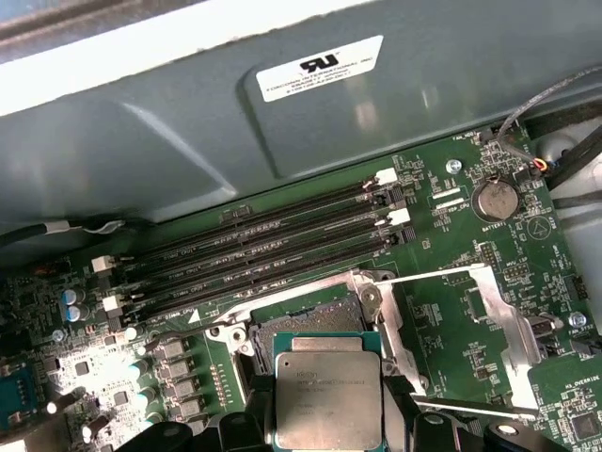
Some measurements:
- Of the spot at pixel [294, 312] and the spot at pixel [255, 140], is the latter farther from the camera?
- No.
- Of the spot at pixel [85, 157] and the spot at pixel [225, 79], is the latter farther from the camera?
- No.
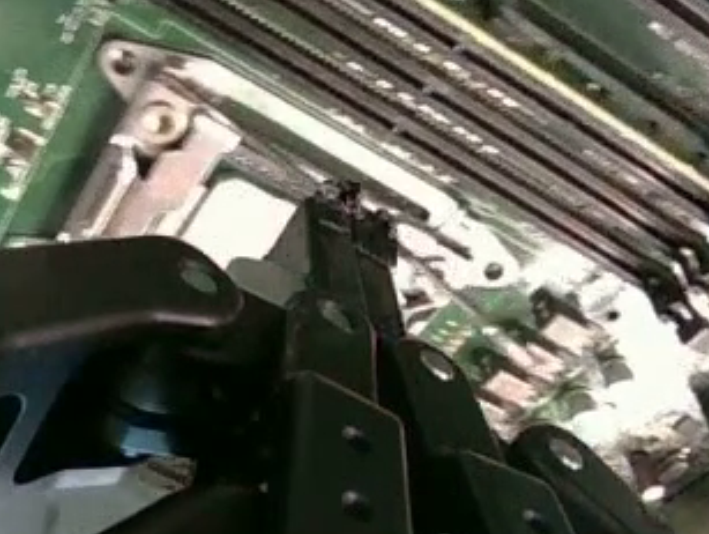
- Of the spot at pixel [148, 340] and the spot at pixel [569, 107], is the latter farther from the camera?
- Yes.
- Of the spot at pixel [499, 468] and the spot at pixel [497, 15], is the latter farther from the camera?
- Yes.
